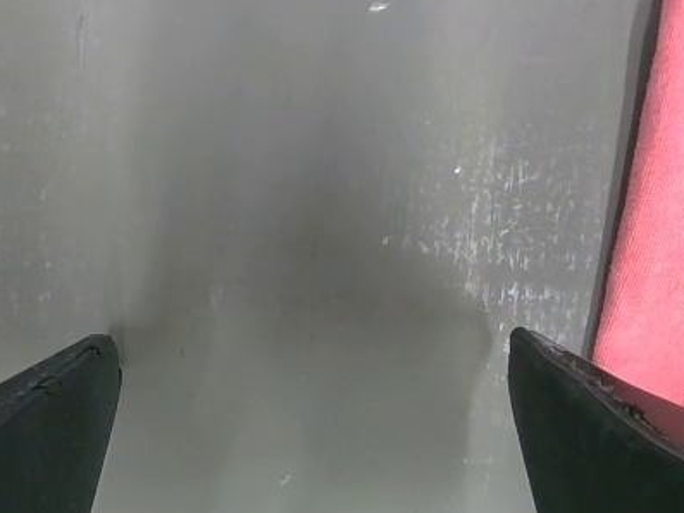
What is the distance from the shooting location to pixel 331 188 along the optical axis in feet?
0.50

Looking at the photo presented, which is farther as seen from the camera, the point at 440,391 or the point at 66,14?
the point at 440,391

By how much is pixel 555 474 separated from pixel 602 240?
64 millimetres

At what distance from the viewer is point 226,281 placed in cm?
15.1

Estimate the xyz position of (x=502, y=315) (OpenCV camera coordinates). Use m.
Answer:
(0.038, 0.014, 0.161)

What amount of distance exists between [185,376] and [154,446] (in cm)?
1.9

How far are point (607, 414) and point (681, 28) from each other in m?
0.09

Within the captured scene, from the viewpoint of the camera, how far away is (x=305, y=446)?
159mm

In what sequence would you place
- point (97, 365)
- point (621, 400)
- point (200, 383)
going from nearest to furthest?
1. point (621, 400)
2. point (97, 365)
3. point (200, 383)

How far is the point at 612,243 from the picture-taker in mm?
163

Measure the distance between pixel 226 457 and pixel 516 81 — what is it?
10.9 centimetres

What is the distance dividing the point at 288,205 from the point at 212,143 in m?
0.02

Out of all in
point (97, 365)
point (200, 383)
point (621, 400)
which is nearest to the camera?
point (621, 400)

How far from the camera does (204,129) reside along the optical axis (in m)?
0.15

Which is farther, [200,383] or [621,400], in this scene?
[200,383]

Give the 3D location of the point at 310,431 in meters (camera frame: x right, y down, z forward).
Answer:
(-0.008, 0.041, 0.159)

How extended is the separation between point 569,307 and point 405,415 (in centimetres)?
4.7

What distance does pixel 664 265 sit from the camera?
156 mm

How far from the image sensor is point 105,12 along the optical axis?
0.460 feet

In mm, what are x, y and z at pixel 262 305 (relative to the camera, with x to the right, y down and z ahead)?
(-18, 11, 153)

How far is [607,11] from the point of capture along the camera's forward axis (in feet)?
0.51

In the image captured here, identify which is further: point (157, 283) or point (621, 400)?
point (157, 283)

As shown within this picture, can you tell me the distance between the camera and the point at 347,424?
0.525 ft
